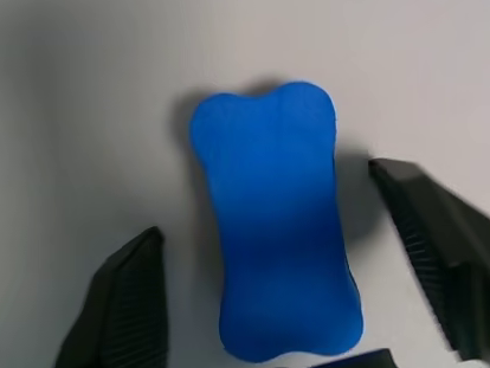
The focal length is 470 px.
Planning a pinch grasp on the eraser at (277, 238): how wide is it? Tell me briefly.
About 33mm.

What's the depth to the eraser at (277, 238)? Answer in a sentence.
It's about 126mm away.

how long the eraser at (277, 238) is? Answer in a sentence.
It measures roughly 72mm.

